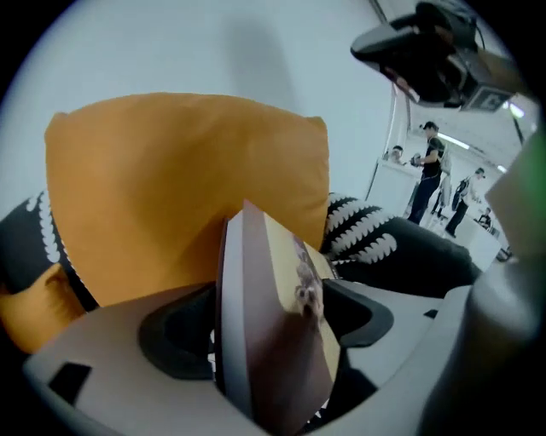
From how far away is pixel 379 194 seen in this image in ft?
4.179

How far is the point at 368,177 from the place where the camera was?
1.197 m

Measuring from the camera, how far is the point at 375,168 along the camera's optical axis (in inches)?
47.71

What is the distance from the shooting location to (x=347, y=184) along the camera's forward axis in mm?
1050

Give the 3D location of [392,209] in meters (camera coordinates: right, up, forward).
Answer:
(1.398, 0.112, 1.194)

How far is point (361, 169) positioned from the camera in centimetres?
105.3

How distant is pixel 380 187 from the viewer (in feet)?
4.057

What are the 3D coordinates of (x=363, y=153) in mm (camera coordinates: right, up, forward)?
(830, 604, 960)

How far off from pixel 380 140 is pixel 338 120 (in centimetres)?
83.6

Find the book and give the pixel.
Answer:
(281,264)

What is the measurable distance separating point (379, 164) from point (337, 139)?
0.906m

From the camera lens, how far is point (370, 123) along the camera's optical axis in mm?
812

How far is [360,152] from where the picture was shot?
36.27 inches

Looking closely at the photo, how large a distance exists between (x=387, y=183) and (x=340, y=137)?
3.137 ft

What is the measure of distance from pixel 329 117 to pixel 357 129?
358 millimetres
